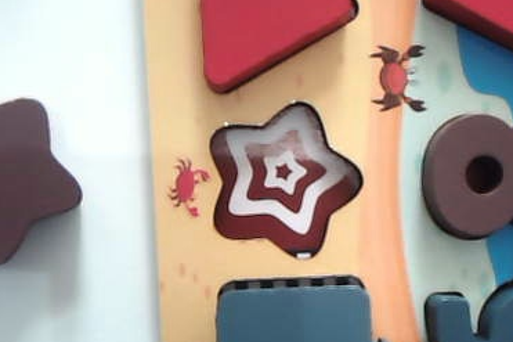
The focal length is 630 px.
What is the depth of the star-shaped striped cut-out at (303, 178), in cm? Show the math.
Real span ≈ 3.3 cm
Edge pixels: (216, 209), (352, 162)
Span in pixels = √((352 - 216)² + (209 - 162)²) = 144 px
Depth = focal length · real span / span in pixels = 630 · 3.3 / 144 = 14.4 cm
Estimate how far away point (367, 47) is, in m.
0.141
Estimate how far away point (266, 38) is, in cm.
13.2
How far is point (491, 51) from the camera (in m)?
0.144
